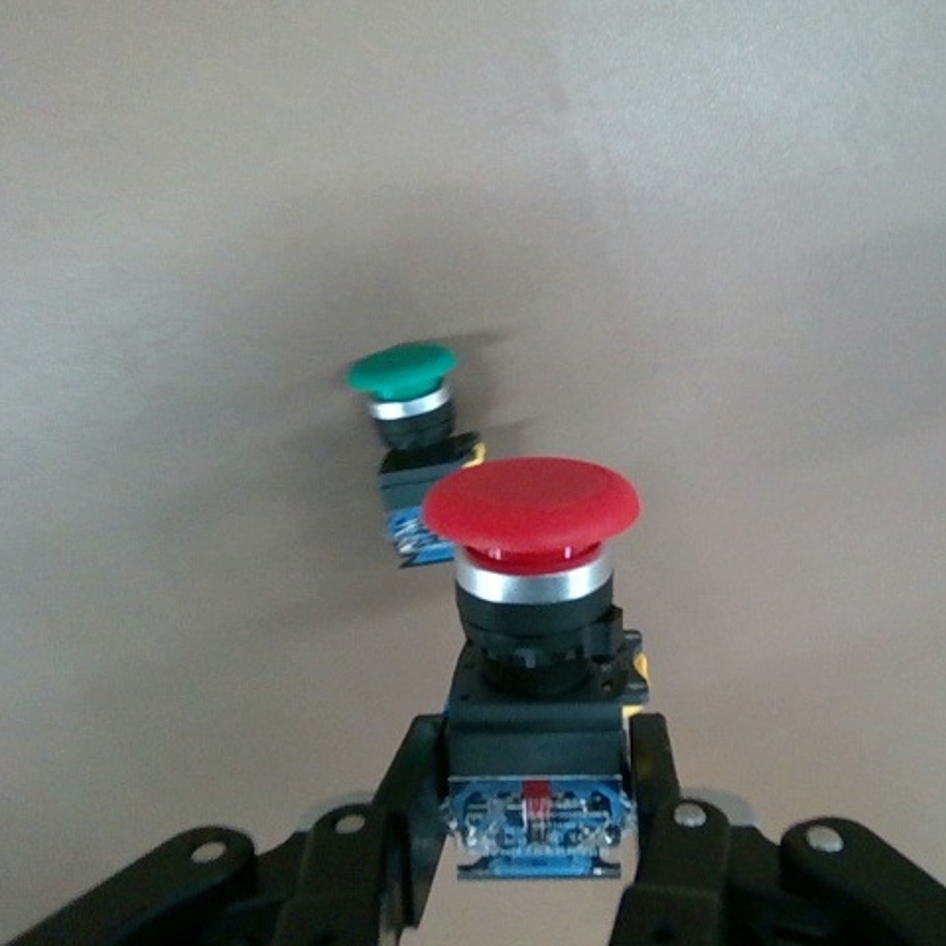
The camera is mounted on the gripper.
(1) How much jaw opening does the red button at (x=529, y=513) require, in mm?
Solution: about 40 mm
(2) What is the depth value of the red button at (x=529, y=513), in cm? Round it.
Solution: about 14 cm
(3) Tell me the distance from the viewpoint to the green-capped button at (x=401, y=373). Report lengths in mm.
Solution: about 261 mm
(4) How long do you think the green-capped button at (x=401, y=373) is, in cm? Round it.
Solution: about 4 cm
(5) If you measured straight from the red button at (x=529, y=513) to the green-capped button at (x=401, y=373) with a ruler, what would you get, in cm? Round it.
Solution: about 14 cm
